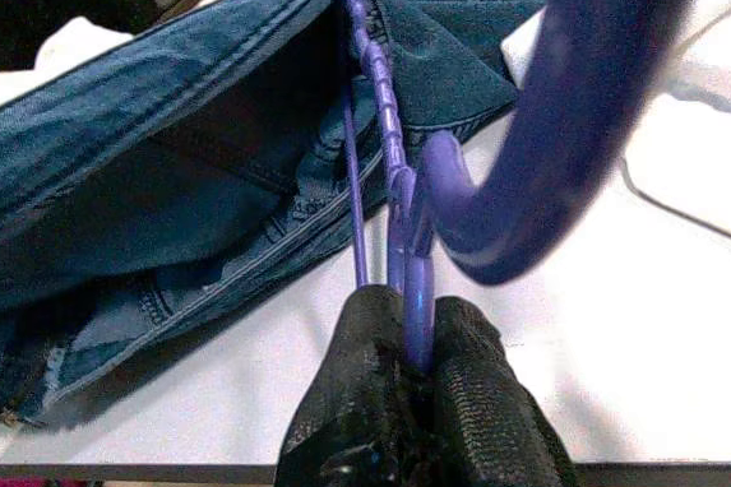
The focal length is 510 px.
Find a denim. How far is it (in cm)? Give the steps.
Pixel: (231, 159)
Edge pixels: (159, 26), (291, 278)
Size in the image = √((291 − 159)² + (278 − 26)²) = 284 px
Physical size ≈ 12.0 cm
Distance from the camera = focal length × physical size ÷ size in the image = 510 × 12.0 ÷ 284 = 21.5 cm
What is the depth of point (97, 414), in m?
0.248
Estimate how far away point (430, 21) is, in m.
0.221
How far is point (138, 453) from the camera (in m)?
0.221
